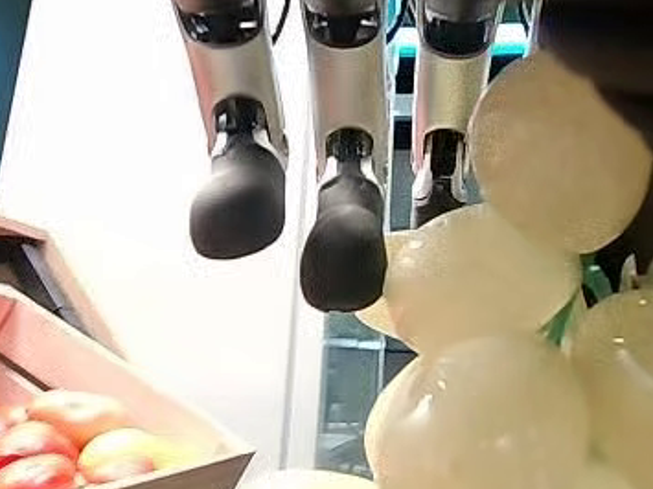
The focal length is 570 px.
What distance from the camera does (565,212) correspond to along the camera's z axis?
2.70 inches

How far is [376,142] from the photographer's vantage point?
0.467ft

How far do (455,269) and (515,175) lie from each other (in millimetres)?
15

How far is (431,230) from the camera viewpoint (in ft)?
0.28

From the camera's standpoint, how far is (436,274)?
0.263 ft

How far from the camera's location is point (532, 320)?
0.07m

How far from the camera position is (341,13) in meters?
0.12

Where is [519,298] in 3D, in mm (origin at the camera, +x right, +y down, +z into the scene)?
(26, 7, 74)

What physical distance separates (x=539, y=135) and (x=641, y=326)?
29 mm

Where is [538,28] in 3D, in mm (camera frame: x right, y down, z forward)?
(24, -24, 65)

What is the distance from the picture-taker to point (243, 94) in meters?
0.13

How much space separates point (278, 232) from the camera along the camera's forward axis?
127mm

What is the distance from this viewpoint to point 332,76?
0.13 m

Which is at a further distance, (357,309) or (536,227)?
(357,309)

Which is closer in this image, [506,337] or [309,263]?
[506,337]

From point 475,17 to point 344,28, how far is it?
3.0 centimetres

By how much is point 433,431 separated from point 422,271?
0.91 inches

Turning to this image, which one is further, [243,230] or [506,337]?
[243,230]

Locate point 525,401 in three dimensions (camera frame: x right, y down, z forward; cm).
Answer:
(2.5, 2.0, 6.9)

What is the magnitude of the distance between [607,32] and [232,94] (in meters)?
0.09

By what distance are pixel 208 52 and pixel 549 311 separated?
83 mm
